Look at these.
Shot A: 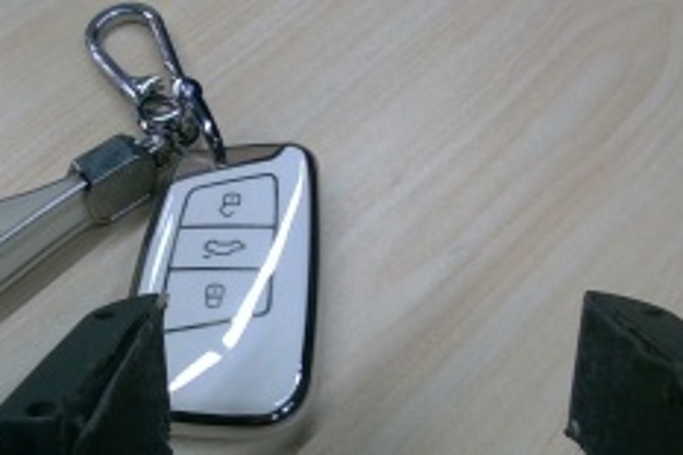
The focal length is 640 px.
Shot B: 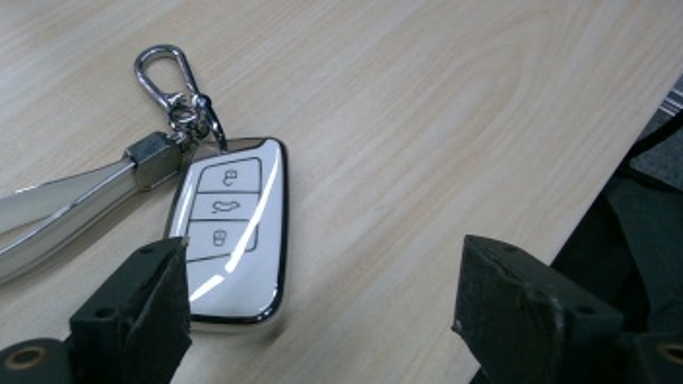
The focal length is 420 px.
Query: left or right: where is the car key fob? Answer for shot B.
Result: left
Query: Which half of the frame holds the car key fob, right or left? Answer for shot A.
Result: left
